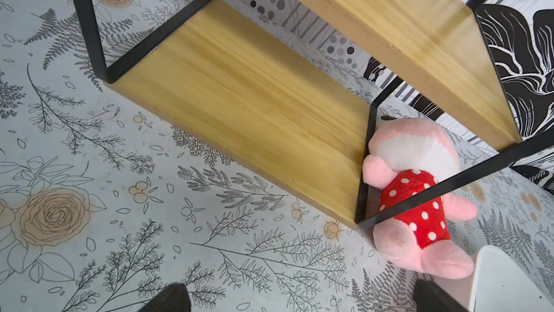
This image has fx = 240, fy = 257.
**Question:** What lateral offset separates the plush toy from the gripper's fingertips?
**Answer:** right: 13.3 centimetres

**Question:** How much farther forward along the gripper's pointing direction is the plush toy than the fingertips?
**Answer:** 18.7 centimetres

